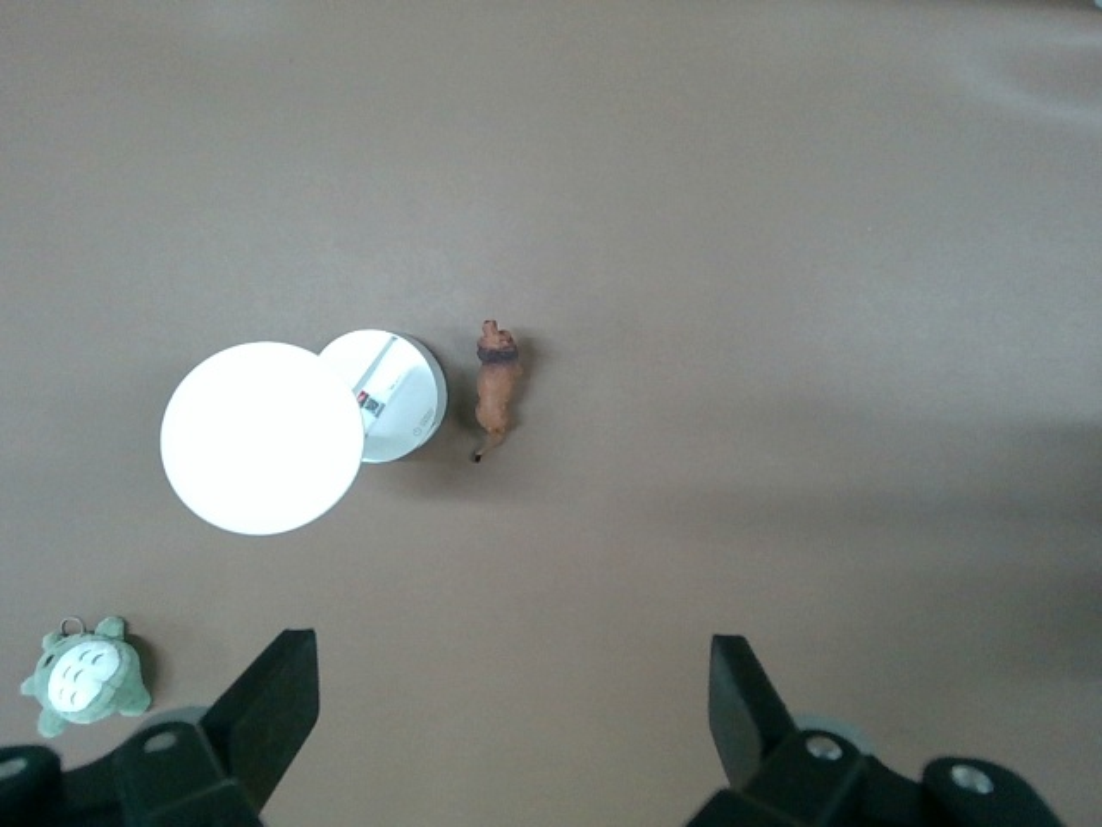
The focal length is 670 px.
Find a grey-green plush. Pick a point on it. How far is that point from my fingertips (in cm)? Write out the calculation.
Where the fingertips would meet: at (514, 673), depth ≈ 16.4 cm
Grey-green plush: at (83, 676), depth ≈ 60.4 cm
Forward = object depth − fingertip depth = 60.4 − 16.4 = 44.0 cm
Right of the fingertips ≈ -42.1 cm
Down from the fingertips ≈ 17.1 cm
Distance = √(forward² + right² + down²) = √(44.0² + (-42.1)² + 17.1²) = 63.3 cm
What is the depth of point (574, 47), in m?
0.575
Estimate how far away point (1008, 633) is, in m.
0.605
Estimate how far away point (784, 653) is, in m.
0.619
